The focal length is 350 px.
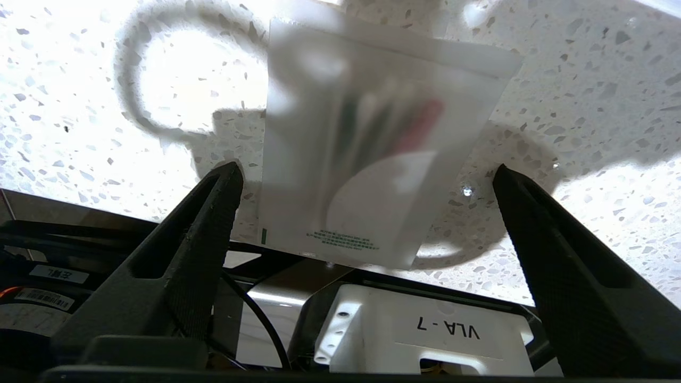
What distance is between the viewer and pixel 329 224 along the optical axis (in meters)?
0.147

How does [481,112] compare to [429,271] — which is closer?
[481,112]

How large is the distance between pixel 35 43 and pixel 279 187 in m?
0.089

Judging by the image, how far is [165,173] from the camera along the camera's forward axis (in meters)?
0.139

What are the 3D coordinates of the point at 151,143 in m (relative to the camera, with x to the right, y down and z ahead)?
(-0.072, -0.020, 0.131)

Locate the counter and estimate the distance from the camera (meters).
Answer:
(80, 79), 0.116 meters

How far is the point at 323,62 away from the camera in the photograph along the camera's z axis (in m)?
0.104

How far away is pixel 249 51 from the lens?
0.104 metres

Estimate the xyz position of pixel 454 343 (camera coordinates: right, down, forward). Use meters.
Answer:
(0.099, 0.130, 0.302)

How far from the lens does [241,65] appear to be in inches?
4.22

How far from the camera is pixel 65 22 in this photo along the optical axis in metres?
0.105

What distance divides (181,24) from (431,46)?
76 mm

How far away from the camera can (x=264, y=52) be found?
0.340 ft

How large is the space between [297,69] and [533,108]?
0.080m

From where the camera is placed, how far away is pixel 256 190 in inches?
5.36

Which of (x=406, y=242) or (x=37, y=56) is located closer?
(x=37, y=56)

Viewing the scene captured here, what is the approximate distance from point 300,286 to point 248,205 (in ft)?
0.585
